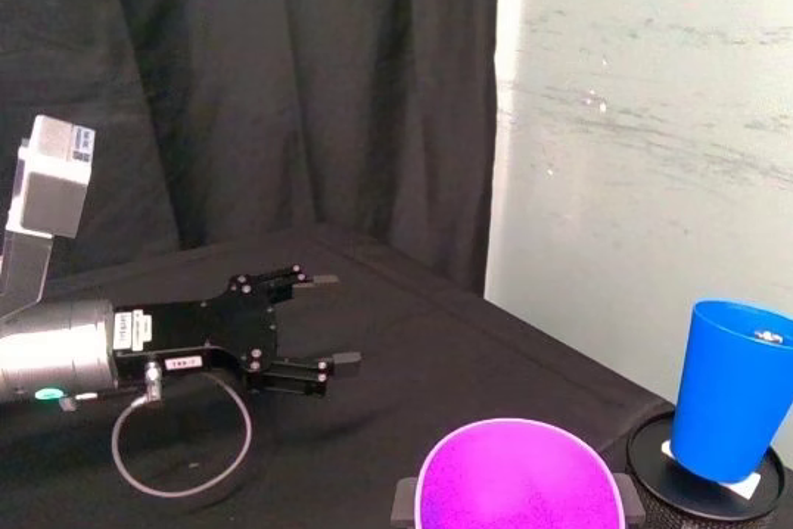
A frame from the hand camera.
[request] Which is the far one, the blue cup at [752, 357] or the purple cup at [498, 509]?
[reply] The blue cup
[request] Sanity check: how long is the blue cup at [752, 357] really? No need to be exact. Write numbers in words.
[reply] Four inches
